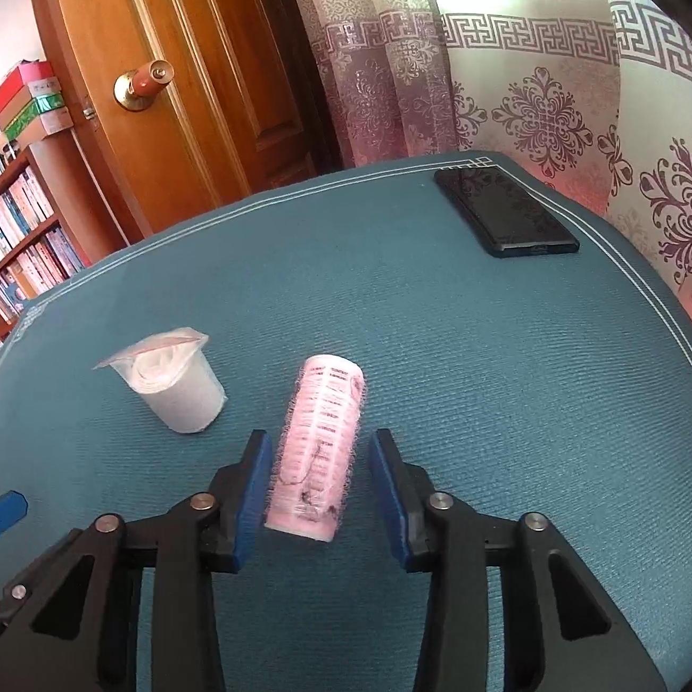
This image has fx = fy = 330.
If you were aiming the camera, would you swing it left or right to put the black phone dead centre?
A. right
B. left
A.
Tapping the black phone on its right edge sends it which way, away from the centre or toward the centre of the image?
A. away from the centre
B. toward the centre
B.
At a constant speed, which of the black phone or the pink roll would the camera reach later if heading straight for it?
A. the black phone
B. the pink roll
A.
